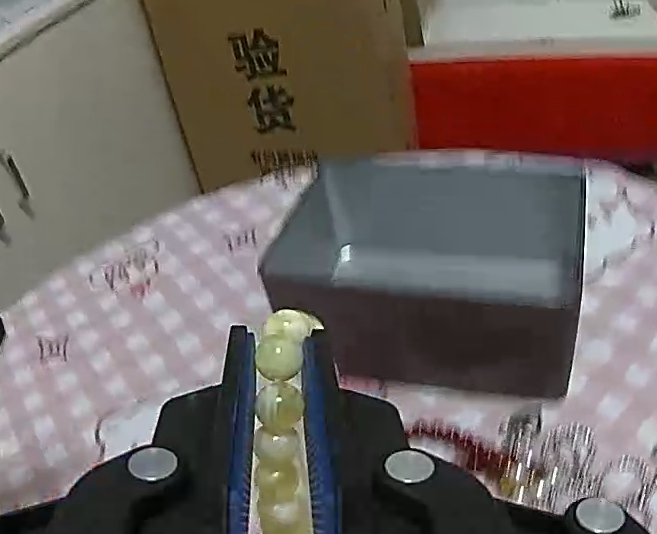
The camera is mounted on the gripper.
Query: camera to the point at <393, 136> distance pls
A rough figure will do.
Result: 120 cm
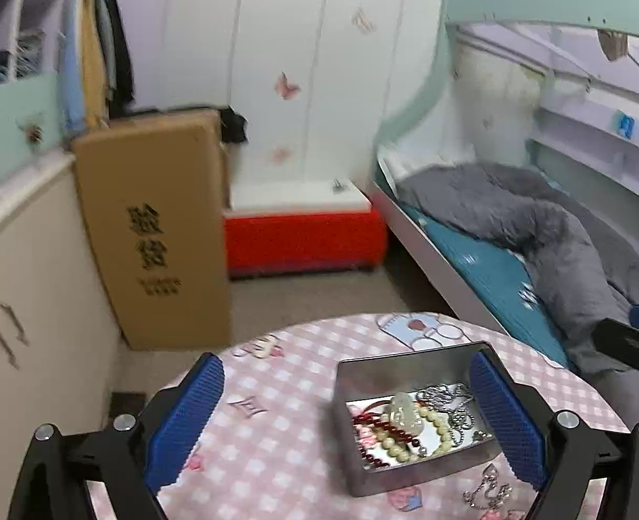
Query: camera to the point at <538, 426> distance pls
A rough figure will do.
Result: 6 cm
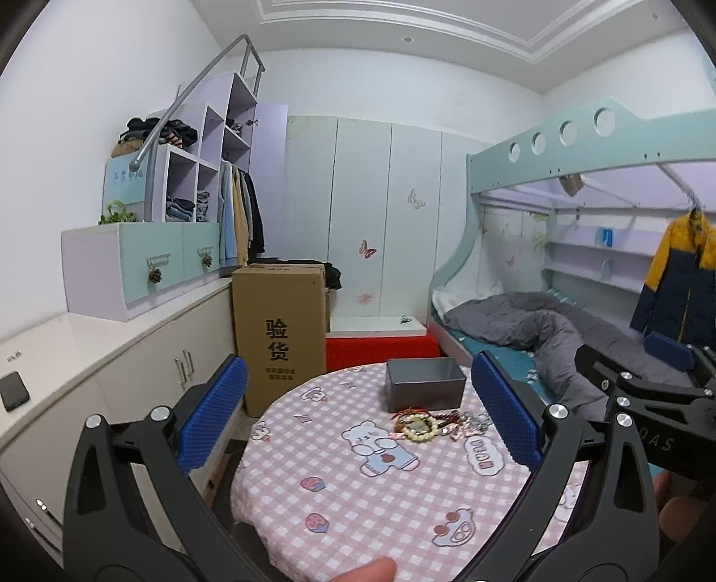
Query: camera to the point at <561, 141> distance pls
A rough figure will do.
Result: 91 cm
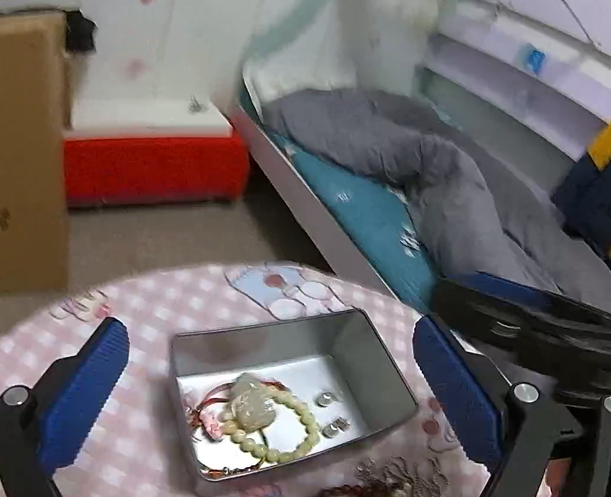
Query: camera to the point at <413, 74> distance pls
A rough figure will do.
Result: 200 cm
